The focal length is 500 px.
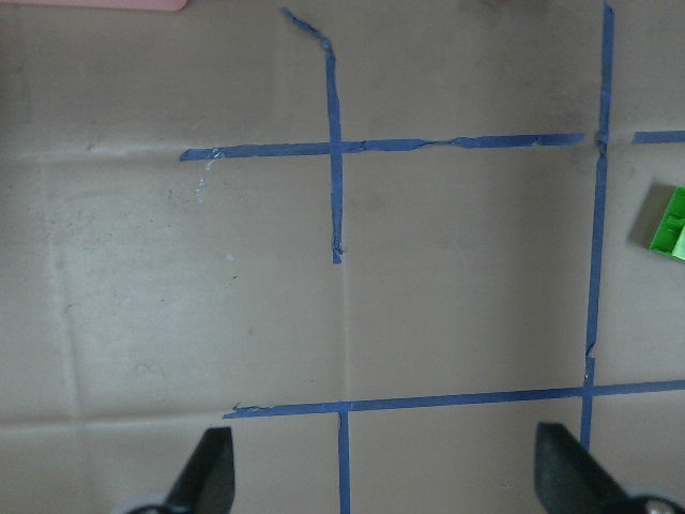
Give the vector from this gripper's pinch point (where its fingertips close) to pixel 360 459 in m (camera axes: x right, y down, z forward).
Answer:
(0.003, 0.141, 0.326)

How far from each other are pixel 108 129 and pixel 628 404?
0.548 metres

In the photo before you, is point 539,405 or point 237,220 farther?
point 539,405

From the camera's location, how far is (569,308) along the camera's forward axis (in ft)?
1.542

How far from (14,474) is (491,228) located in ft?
1.659

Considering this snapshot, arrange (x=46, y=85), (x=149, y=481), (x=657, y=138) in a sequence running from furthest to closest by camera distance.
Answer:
1. (x=149, y=481)
2. (x=657, y=138)
3. (x=46, y=85)

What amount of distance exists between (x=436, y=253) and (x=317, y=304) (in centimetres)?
11.8

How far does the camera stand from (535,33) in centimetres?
42.3

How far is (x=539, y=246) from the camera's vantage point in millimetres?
457

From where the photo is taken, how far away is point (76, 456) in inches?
18.51

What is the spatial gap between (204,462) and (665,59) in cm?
49.5

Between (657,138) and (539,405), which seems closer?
(657,138)

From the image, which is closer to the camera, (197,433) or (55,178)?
(55,178)

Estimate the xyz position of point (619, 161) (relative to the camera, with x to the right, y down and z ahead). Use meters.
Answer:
(0.247, -0.086, 0.447)

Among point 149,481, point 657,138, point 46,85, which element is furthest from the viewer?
point 149,481

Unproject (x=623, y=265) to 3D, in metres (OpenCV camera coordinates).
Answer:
(0.261, 0.007, 0.465)

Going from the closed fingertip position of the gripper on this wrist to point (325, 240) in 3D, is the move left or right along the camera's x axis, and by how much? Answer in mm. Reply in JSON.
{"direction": "left", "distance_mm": 29}

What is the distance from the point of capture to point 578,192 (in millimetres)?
450

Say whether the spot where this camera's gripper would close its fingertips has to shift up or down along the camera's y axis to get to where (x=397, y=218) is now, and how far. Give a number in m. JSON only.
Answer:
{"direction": "up", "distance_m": 0.092}

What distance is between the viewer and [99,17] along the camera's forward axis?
15.85 inches

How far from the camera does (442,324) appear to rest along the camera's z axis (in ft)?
1.529

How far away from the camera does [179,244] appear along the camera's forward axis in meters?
0.439

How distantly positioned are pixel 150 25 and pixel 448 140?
0.875ft

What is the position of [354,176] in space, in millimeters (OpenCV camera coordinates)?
(9, -71, 437)

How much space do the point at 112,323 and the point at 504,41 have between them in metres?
0.424

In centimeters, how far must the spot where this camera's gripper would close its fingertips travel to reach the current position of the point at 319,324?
30.1

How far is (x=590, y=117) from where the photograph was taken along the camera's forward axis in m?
0.439
